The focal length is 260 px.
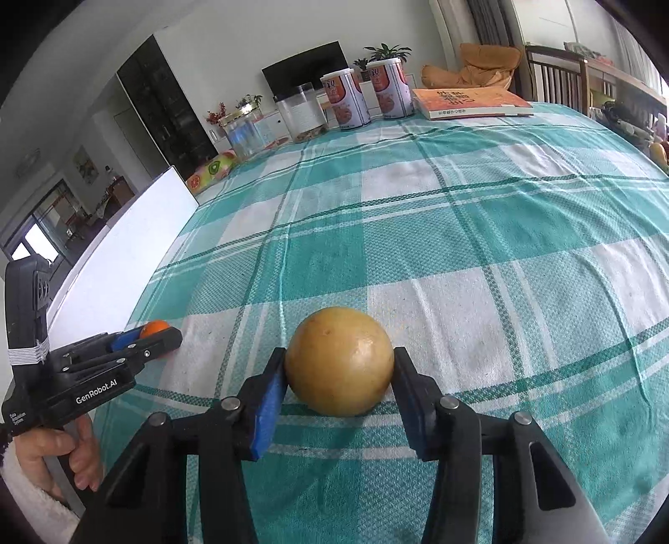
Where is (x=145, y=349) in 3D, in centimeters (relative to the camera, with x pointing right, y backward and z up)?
(-13.7, -14.1, -4.4)

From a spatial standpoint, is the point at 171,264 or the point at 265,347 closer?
the point at 265,347

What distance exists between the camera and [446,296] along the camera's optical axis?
0.139 m

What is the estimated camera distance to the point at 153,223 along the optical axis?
12.37 inches

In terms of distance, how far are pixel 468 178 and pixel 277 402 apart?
23.5 centimetres

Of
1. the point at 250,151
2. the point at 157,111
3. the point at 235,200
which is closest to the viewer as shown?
the point at 235,200

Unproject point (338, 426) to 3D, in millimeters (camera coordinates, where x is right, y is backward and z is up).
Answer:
(0, -111, -66)

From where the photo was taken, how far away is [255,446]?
0.204 ft

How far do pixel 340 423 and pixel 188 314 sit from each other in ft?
0.578

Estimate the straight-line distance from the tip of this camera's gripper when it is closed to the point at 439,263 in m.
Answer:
0.086

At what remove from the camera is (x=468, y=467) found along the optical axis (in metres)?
0.047

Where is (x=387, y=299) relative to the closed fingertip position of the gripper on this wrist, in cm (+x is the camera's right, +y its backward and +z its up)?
(2.8, -2.2, 3.0)

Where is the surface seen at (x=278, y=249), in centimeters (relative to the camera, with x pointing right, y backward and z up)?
(-5.3, -22.1, 3.4)

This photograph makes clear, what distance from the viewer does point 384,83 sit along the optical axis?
1.101ft

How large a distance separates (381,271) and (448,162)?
0.160m

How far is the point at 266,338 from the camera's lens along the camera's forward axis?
0.162 m

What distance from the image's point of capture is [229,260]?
240 millimetres

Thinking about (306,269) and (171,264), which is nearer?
(306,269)

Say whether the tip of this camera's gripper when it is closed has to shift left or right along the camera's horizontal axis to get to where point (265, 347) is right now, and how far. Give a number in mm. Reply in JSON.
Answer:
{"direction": "left", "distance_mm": 48}

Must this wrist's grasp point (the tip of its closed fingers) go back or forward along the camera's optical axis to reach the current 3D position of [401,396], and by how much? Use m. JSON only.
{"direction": "back", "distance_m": 0.039}

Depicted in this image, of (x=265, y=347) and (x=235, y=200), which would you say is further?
(x=235, y=200)

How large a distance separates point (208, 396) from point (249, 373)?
36 mm

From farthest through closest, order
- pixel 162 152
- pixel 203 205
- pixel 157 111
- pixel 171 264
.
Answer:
pixel 162 152 → pixel 157 111 → pixel 203 205 → pixel 171 264

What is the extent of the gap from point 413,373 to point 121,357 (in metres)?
0.170

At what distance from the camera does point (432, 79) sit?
1.245 metres

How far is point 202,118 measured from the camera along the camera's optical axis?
2199 mm

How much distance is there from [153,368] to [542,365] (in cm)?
28.5
